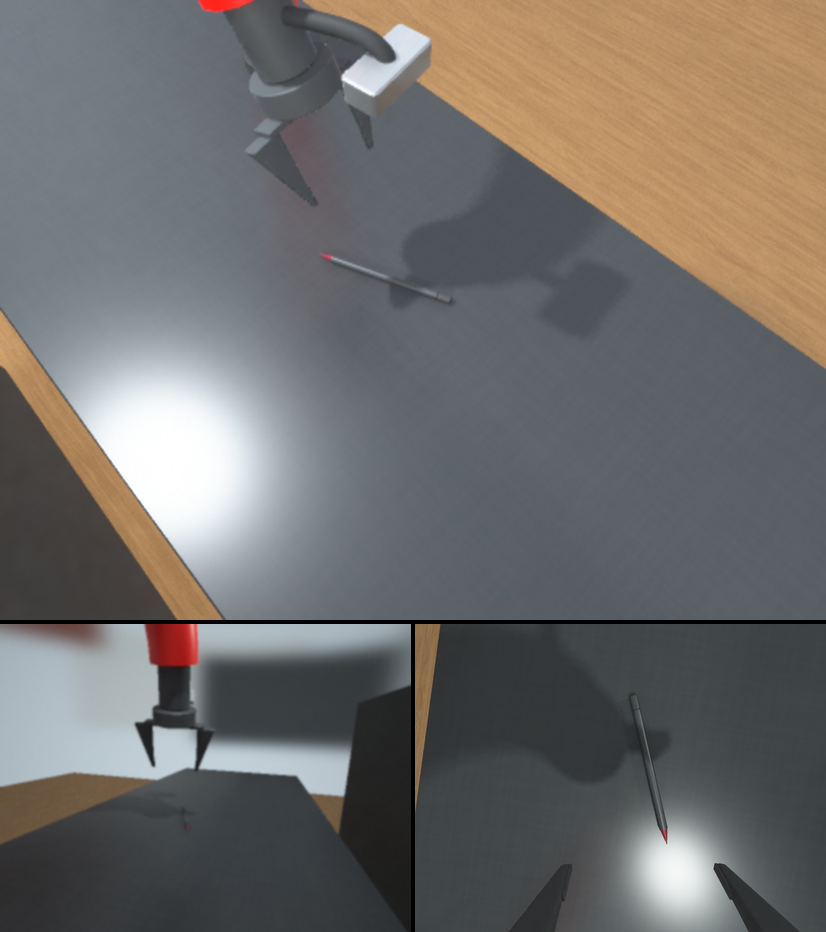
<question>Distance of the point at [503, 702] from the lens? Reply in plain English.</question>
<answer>Depth: 23.3 centimeters.</answer>
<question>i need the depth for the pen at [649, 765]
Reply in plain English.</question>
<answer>The camera is 22.3 centimeters from the pen at [649, 765].</answer>
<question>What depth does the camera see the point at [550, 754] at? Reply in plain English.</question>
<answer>The depth is 23.4 centimeters.</answer>
